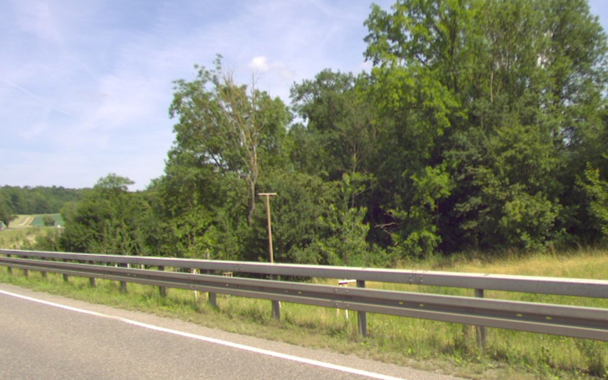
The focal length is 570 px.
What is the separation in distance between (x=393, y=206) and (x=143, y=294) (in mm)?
29639

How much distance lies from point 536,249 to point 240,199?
78.7 feet

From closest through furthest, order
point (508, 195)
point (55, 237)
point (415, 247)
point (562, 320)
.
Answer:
point (562, 320)
point (508, 195)
point (415, 247)
point (55, 237)

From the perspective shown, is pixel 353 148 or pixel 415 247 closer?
pixel 415 247

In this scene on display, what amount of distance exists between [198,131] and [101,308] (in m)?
39.4

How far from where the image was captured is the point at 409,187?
40.1m

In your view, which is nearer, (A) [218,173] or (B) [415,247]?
(B) [415,247]

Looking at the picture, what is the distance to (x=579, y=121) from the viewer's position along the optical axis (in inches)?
1681

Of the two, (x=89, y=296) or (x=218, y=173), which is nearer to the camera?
(x=89, y=296)

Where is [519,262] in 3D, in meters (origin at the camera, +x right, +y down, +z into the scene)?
(12.04, 3.89, 30.43)

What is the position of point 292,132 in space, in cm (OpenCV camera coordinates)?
(-116, -645, 6722)

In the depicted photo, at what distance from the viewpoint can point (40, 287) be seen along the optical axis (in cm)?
1693

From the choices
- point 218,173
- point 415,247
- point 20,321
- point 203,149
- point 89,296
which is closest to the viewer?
point 20,321

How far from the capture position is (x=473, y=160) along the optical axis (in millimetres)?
36068

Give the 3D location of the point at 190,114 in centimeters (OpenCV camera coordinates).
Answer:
(-943, -613, 5059)

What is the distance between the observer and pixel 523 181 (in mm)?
31748

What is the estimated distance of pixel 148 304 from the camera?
11.9 meters

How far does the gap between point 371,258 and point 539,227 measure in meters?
12.4

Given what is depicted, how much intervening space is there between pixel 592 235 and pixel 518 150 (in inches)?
246

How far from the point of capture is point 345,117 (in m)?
58.6

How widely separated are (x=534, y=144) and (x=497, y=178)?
2747 millimetres

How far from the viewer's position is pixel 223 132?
1988 inches

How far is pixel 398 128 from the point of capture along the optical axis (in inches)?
2093
